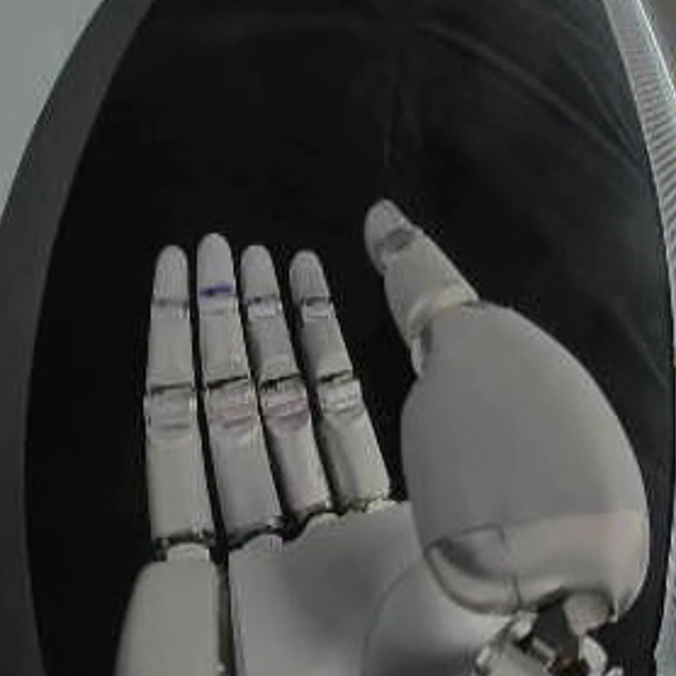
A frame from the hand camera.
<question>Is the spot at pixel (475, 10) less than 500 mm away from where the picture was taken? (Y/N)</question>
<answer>N</answer>
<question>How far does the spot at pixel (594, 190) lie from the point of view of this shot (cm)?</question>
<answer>92.2 cm</answer>
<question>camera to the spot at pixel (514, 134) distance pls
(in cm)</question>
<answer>83.6 cm</answer>
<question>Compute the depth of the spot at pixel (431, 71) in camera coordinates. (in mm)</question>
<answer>780 mm</answer>
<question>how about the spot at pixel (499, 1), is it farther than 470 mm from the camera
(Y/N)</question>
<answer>Y</answer>
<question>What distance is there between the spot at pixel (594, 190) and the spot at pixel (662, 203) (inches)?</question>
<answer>25.6 in</answer>
